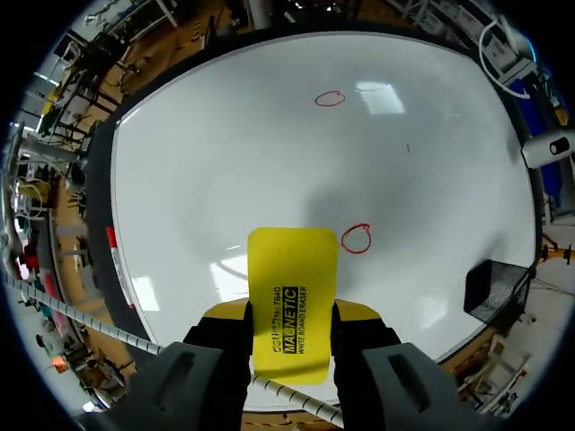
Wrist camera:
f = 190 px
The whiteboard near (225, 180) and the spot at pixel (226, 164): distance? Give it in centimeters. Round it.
2 cm

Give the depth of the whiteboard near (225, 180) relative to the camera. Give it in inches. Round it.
8 in

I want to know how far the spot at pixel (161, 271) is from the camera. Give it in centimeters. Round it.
21 cm

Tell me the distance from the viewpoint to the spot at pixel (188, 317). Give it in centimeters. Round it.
20 cm

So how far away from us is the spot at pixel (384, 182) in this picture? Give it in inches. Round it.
7 in

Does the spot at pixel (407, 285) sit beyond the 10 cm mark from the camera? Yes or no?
yes

